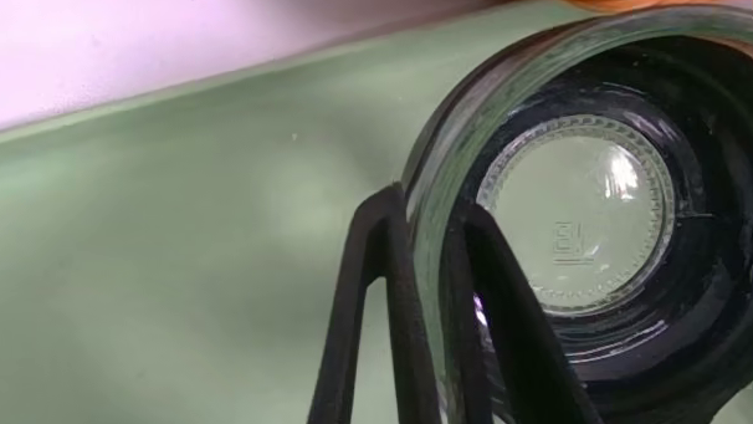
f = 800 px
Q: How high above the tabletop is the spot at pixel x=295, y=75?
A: about 0.0 inches
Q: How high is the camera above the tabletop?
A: about 8.5 inches
